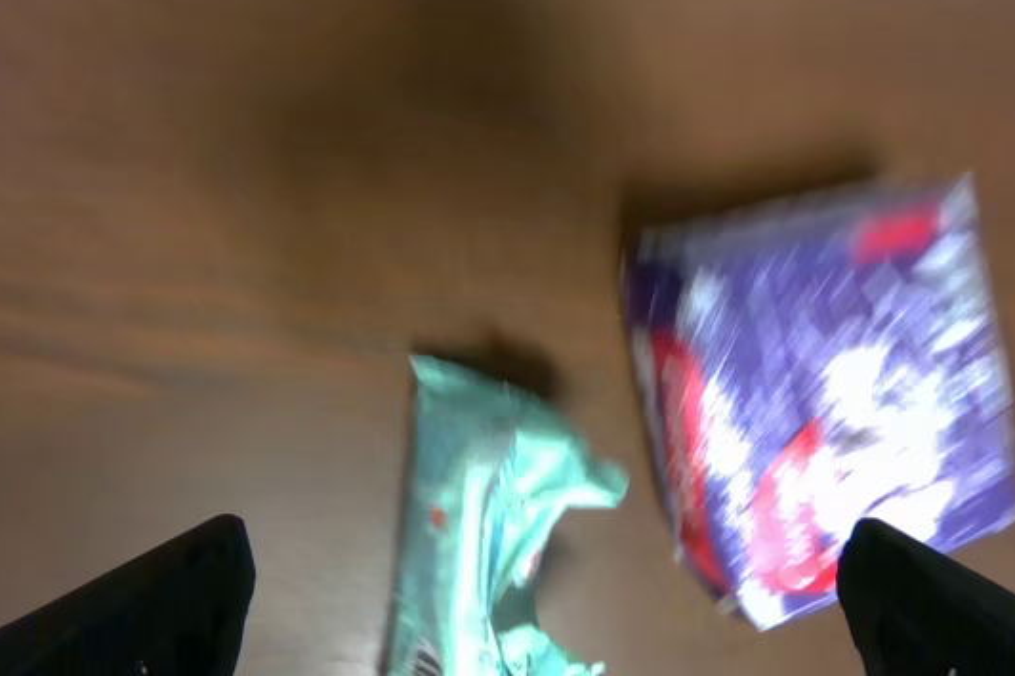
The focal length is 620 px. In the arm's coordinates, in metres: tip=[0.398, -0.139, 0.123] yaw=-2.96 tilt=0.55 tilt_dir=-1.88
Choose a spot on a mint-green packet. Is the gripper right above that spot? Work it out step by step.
Mint-green packet: at (508, 468)
Where the gripper would land: (448, 445)
Error right in the image ≈ 0.016 m
Error up in the image ≈ -0.006 m
Image right, in the arm's axes = (cos(yaw), sin(yaw)) = (cos(-2.96), sin(-2.96)) = (-0.984, -0.181)
Image up, in the arm's axes = (-sin(yaw), cos(yaw)) = (0.181, -0.984)
Move = error right × image right + error up × image up = 0.016 × (-0.984, -0.181) + (-0.006) × (0.181, -0.984) = (-0.017, 0.003) m
New position = tip + move = (0.398, -0.139) + (-0.017, 0.003) = (0.381, -0.136) m
Distance to move = √((-0.017)² + 0.003²) = 0.017 m
Lined up (within 0.02 m)? 0.017 < 0.02, so yes
